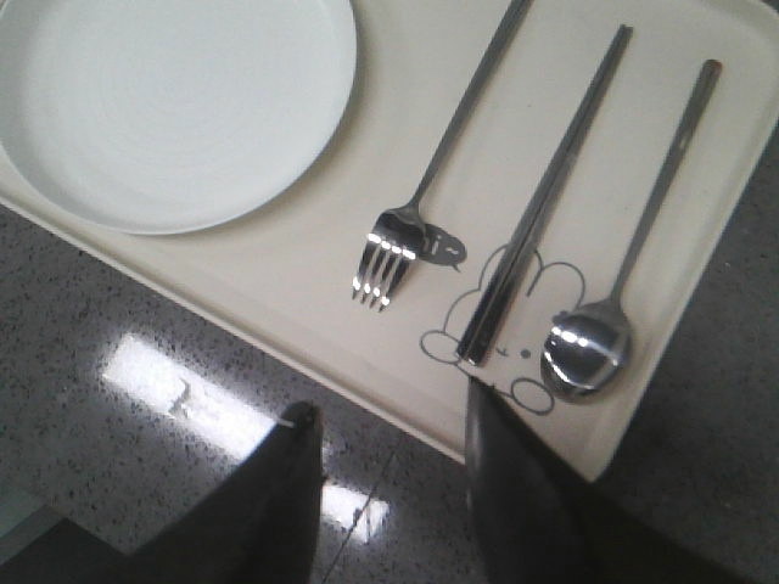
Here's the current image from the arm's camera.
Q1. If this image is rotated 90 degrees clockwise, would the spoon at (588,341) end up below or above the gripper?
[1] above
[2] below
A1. 2

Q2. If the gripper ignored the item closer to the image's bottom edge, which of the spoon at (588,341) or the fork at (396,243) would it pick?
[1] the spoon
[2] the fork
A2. 2

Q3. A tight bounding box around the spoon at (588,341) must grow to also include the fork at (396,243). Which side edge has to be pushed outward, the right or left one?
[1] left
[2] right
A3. 1

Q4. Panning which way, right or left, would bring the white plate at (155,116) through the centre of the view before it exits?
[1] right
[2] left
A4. 2

